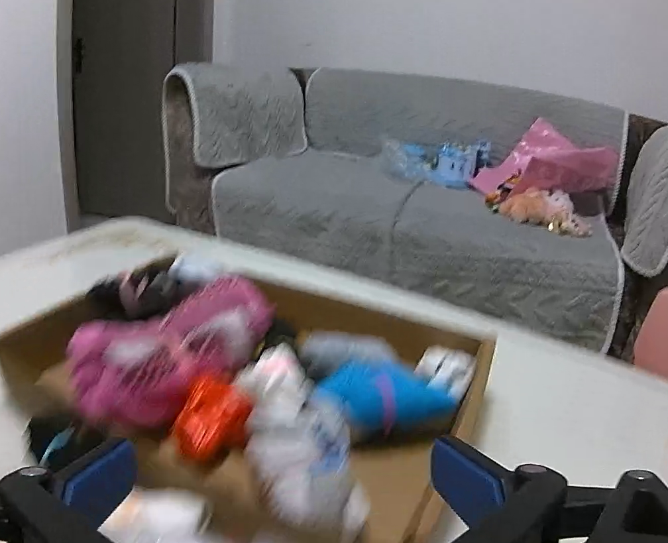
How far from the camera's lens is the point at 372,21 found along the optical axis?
177.5 cm

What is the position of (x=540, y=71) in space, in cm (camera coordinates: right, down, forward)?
(73.3, -71.2, 153.3)

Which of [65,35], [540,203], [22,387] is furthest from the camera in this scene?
[65,35]

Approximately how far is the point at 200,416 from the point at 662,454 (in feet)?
1.18

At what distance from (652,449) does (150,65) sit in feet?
8.04

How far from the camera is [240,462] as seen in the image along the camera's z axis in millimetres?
284

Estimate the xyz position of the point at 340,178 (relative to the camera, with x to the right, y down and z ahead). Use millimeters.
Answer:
(24, -286, 1496)

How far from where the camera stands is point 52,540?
0.06 metres

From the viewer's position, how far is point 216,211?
1.48 metres

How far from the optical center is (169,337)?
30.7 centimetres

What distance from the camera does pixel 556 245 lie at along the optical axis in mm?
1079

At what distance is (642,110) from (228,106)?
1.39 meters

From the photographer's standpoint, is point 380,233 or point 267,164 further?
point 267,164

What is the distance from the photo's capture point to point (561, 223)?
1.16m

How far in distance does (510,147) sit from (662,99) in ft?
2.00

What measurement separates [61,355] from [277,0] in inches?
78.75

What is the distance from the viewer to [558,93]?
152.1 cm

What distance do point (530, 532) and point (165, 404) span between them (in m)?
0.26

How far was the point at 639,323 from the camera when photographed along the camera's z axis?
0.97 m

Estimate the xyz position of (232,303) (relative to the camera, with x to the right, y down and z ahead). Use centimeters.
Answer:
(-7.1, 2.2, 34.1)

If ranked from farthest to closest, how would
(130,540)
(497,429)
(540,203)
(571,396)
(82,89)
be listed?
1. (82,89)
2. (540,203)
3. (571,396)
4. (497,429)
5. (130,540)

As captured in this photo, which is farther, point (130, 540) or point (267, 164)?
point (267, 164)

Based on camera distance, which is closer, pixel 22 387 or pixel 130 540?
pixel 130 540
